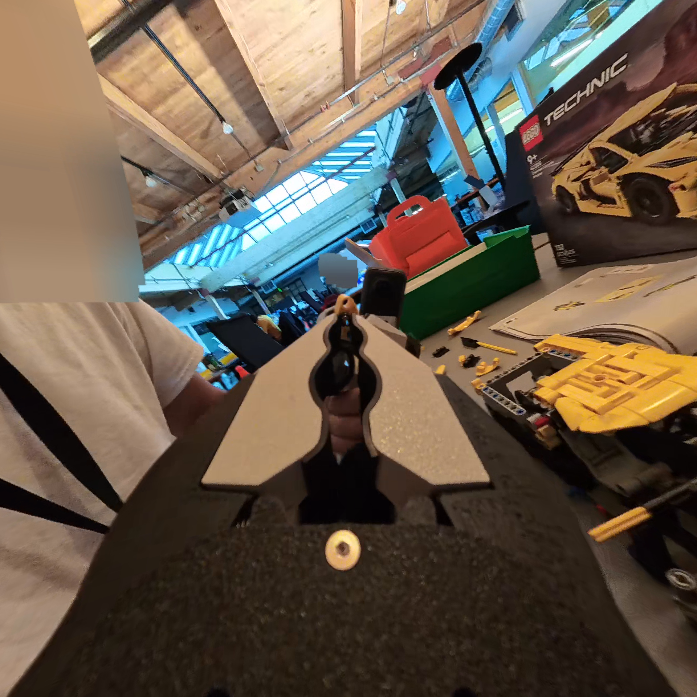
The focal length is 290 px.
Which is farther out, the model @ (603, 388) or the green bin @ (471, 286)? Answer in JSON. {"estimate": "green bin"}
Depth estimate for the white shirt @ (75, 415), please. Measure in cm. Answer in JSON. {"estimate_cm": 23.0}
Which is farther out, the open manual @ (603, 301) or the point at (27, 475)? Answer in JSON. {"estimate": "open manual @ (603, 301)"}
